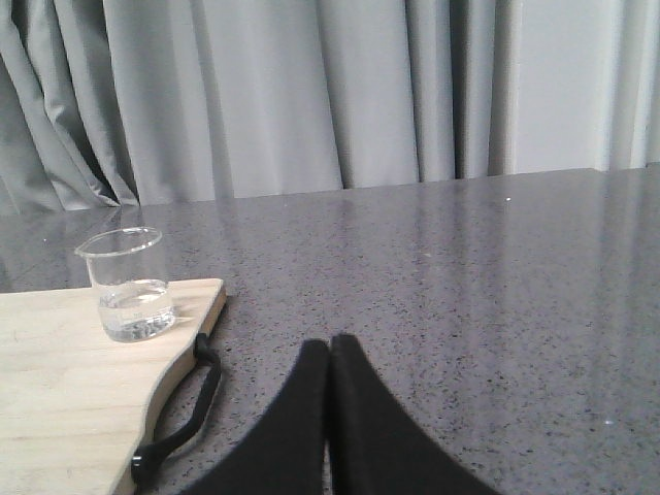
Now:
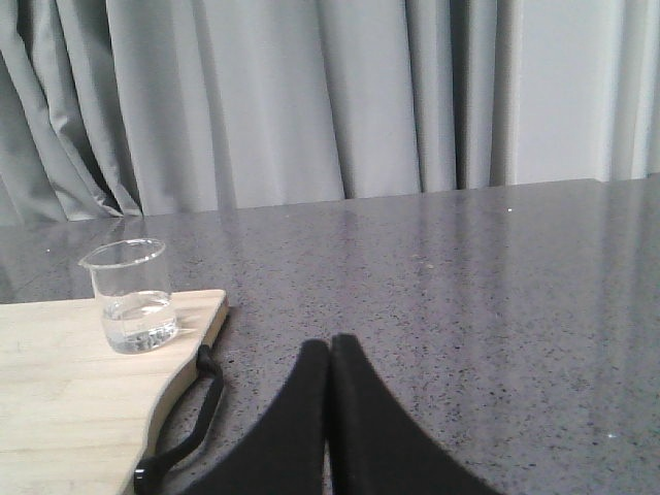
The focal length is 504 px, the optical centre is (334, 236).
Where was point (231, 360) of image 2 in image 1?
[229, 348]
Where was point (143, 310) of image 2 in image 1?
[140, 299]
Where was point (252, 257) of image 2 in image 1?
[249, 247]
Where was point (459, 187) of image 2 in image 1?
[458, 176]
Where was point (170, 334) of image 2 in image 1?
[167, 323]
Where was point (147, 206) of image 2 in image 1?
[144, 196]
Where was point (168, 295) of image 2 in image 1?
[165, 284]
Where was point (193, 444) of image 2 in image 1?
[190, 432]
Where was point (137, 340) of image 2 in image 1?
[134, 329]
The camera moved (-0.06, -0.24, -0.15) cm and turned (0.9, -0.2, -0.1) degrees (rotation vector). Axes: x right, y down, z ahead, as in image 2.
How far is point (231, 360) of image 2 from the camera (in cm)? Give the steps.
In image 1: (229, 348)
Lens distortion: small
With the camera's turn undone = (229, 348) rotated by (-0.9, 0.2, 0.1) degrees = (230, 356)
Disparity in y = 356 - 360 = -4 px, too small to triangulate
Depth ≈ 33.6 cm
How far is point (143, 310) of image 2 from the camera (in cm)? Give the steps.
In image 1: (140, 299)
Lens distortion: small
With the camera's turn undone = (140, 299) rotated by (-0.9, 0.2, 0.1) degrees = (141, 307)
Disparity in y = 307 - 310 = -3 px, too small to triangulate
Depth ≈ 31.8 cm
